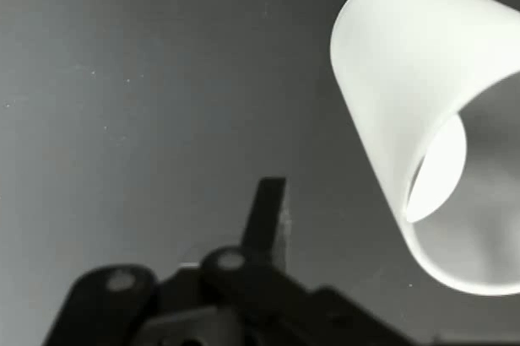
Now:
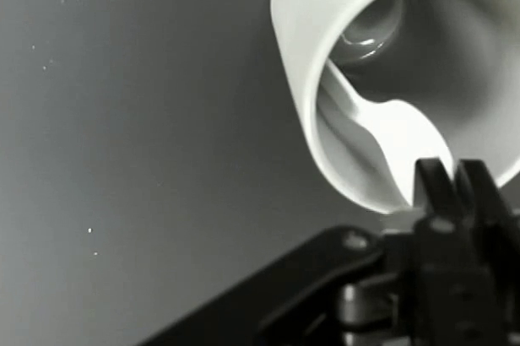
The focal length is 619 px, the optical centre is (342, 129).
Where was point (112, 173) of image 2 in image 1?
[187, 227]
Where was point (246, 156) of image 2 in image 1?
[315, 197]
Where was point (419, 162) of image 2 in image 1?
moved
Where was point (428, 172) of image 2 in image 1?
on the gripper
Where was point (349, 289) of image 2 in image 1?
on the gripper
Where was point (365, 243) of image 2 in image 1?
on the gripper
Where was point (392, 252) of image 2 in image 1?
on the gripper
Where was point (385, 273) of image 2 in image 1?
on the gripper
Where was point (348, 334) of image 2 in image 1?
on the gripper
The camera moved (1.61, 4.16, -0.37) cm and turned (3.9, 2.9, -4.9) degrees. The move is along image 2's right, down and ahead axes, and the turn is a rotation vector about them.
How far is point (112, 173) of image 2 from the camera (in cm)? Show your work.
Match in image 1: (187, 227)
Lens distortion: small
Corrected for the turn = (187, 227) rotated by (-3.9, -2.9, 4.9) degrees = (141, 257)
Parallax in y = 257 - 173 = 84 px
Pixels from centre = 257 - 129 = 128 px
Depth = (focal length * move down - pixels from centre * move ahead) / parallax = (619 * 4.16 - 128 * (-0.37)) / 84 = (2575.04 - (-47.36)) / 84 = 2622.4 / 84 = 31.2 cm
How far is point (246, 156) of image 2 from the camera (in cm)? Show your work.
Match in image 1: (315, 197)
Lens distortion: small
Corrected for the turn = (315, 197) rotated by (-3.9, -2.9, 4.9) degrees = (276, 236)
Parallax in y = 236 - 156 = 80 px
Pixels from centre = 236 - 129 = 107 px
Depth = (focal length * move down - pixels from centre * move ahead) / parallax = (619 * 4.16 - 107 * (-0.37)) / 80 = (2575.04 - (-39.59)) / 80 = 2614.63 / 80 = 32.7 cm
